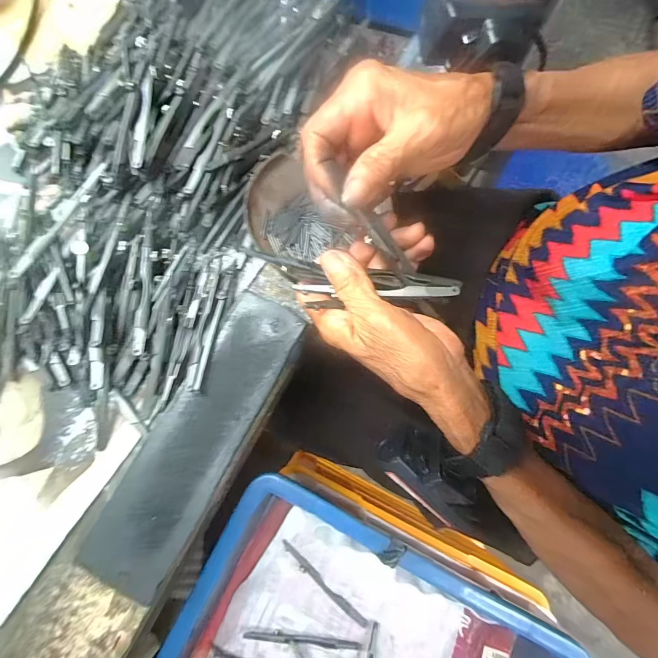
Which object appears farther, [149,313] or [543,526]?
[149,313]

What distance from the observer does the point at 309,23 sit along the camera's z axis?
29.5 cm

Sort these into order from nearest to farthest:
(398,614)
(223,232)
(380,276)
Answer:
(380,276) → (223,232) → (398,614)

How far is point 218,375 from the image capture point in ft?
0.861

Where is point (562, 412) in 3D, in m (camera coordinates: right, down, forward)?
(0.160, 0.058, 0.245)

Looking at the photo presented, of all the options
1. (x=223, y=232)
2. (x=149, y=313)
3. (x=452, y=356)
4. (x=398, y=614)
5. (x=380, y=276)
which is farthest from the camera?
(x=398, y=614)

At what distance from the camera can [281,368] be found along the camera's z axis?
0.864 ft

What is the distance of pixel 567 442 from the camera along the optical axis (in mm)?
237

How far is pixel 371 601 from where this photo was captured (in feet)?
1.075

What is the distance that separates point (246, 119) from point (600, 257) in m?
0.285

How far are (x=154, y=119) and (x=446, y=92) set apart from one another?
0.219 metres

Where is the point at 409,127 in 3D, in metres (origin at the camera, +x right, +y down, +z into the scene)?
(0.042, -0.106, 0.189)

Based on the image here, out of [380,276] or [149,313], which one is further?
[149,313]

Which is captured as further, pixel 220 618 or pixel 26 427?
pixel 220 618

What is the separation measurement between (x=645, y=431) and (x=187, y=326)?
0.295 metres

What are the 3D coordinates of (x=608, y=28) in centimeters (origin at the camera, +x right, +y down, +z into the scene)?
(91.2, -98.1, 117.6)

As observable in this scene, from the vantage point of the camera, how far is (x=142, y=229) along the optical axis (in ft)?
0.934

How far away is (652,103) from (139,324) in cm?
36.7

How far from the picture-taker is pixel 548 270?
26.2 centimetres

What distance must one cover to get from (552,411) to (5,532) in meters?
0.393

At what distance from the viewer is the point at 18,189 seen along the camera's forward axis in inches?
12.33

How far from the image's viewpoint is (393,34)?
13.90 inches

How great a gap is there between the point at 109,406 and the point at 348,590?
0.267 meters
